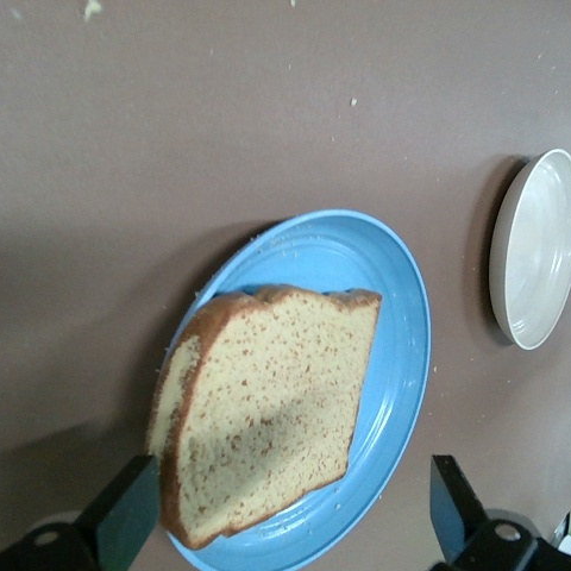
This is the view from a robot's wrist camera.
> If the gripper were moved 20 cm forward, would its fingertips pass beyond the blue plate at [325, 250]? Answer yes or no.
yes
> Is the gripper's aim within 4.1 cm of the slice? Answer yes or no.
yes
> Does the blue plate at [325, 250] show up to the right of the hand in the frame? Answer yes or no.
yes
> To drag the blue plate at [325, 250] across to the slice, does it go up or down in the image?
down
